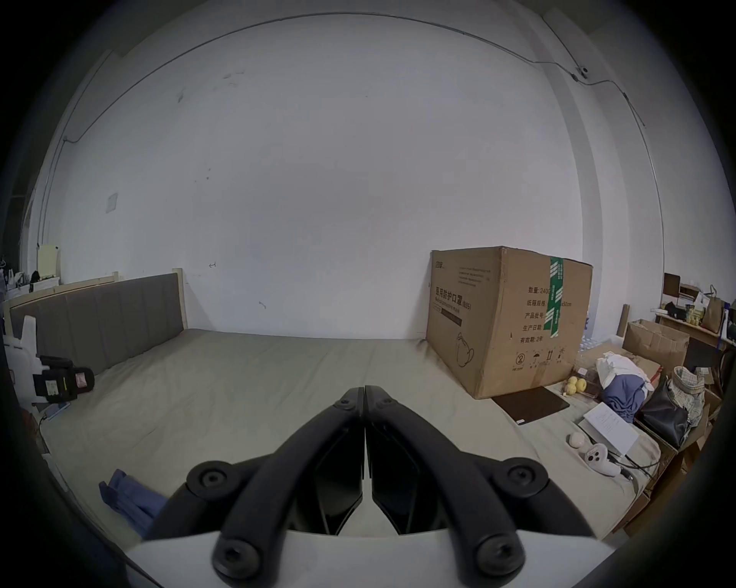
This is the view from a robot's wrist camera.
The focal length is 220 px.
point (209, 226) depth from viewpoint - 40.2 in.
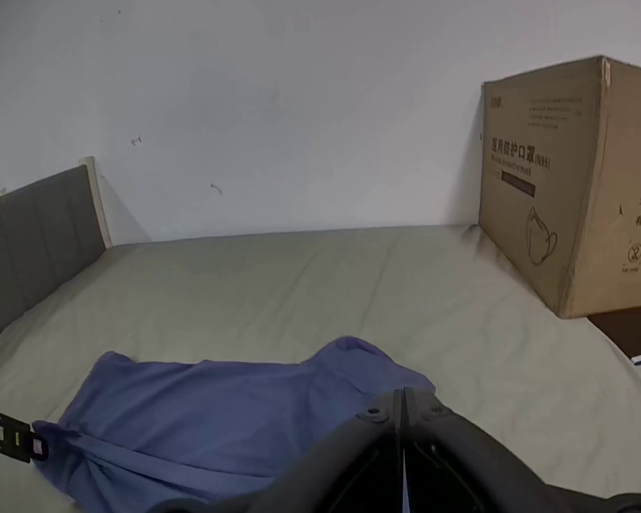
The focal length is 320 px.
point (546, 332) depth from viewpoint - 18.2 in.
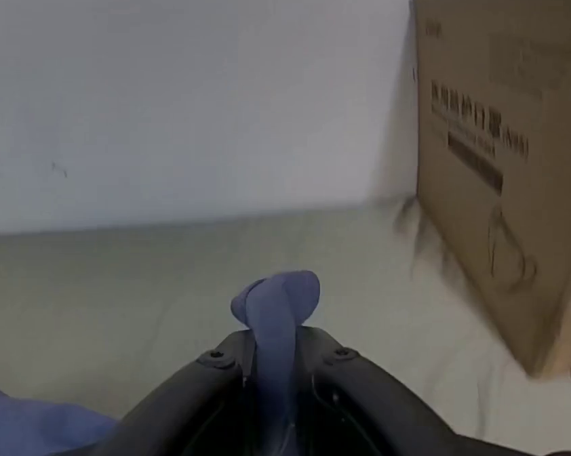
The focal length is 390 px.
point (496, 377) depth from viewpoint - 17.7 in.
